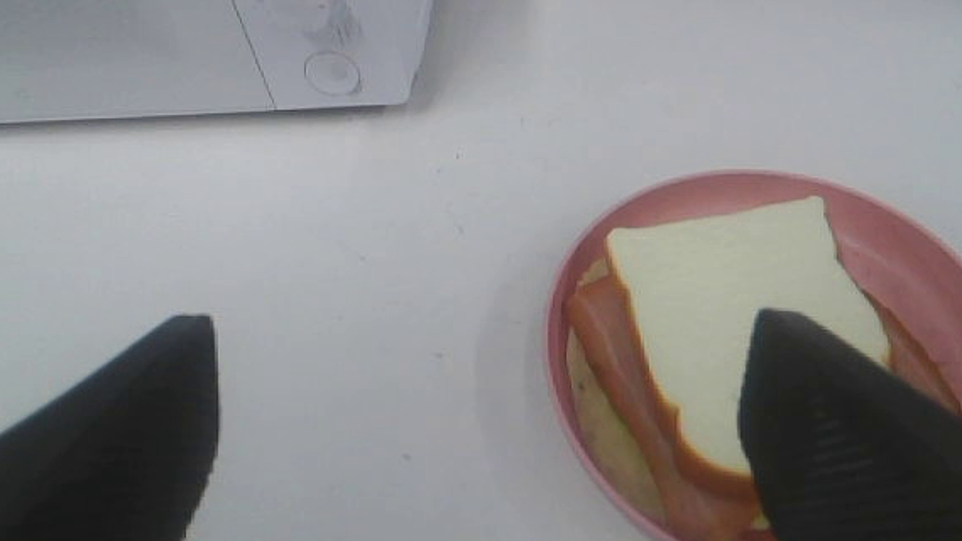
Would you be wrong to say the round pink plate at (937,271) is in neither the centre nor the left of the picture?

no

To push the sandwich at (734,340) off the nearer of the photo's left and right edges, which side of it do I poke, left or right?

left

